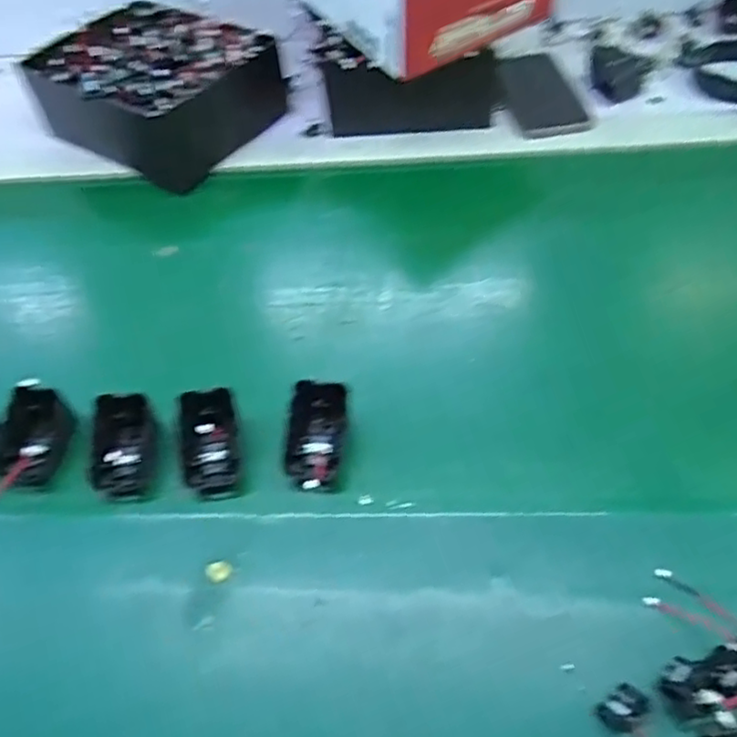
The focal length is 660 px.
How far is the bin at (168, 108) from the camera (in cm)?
73.9
